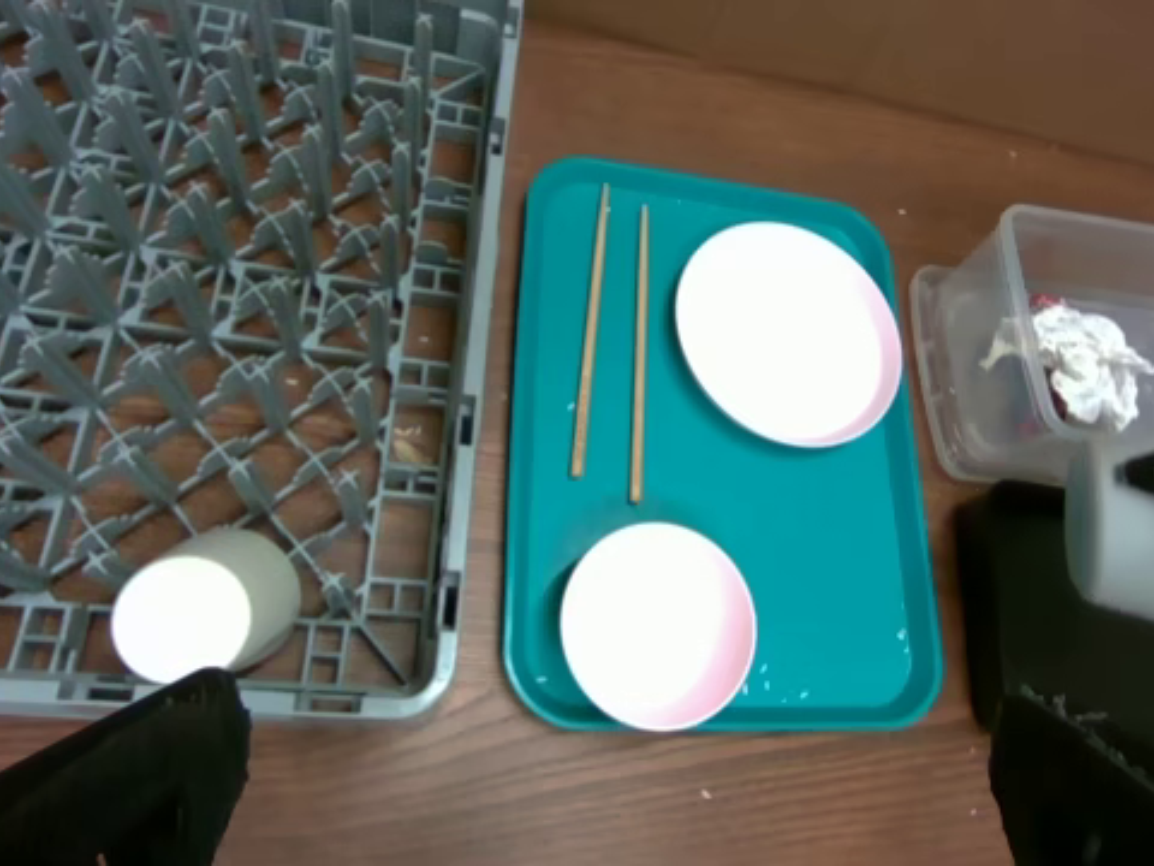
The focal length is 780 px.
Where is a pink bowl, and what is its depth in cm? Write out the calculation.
Location: (659, 626)
Edge pixels: (586, 555), (729, 698)
Apparent size = sqrt((729 - 586)**2 + (698 - 555)**2) = 202 px
Actual size ~ 11.8 cm
Distance = focal length * actual size / apparent size = 780 * 11.8 / 202 = 45.6 cm
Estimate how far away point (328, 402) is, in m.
0.491
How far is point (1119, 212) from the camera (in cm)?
76.7
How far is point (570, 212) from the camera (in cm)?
59.2
